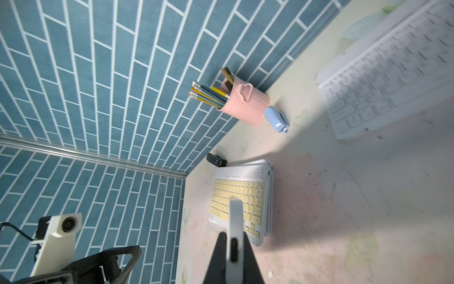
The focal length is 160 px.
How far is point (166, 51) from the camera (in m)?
0.391
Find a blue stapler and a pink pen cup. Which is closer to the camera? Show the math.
Blue stapler: at (276, 117), depth ≈ 34.5 cm
Pink pen cup: at (248, 102), depth ≈ 39.6 cm
Depths: 34.5 < 39.6
Answer: blue stapler
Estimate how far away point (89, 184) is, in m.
0.699
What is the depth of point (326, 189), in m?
0.254
